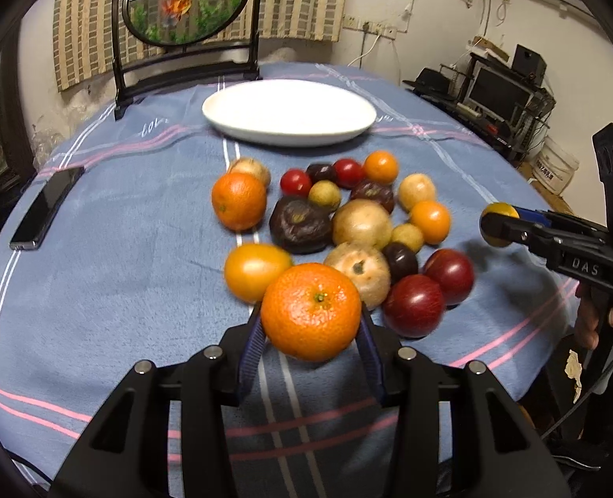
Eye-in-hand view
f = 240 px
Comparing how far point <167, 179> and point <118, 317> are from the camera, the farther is point <167, 179>.
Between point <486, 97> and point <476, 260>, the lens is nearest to point <476, 260>.
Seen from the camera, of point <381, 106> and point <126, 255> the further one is point <381, 106>.
